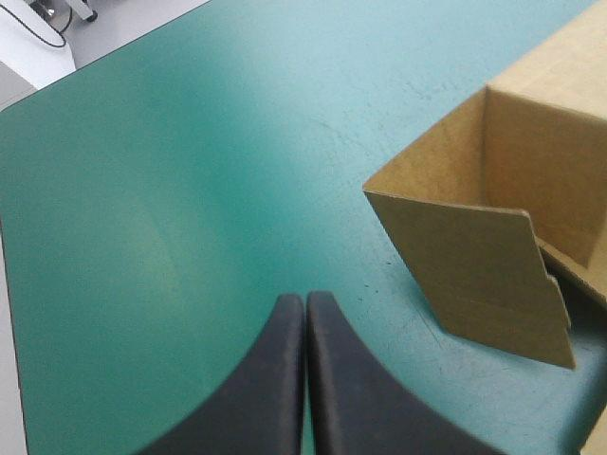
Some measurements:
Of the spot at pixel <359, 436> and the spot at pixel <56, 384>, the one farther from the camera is the spot at pixel <56, 384>.
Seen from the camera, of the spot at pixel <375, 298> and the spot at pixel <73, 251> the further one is the spot at pixel <73, 251>.
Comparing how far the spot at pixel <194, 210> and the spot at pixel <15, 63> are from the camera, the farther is the spot at pixel <15, 63>.
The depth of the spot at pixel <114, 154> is 0.58 meters.
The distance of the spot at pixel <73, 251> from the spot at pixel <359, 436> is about 0.55 meters.
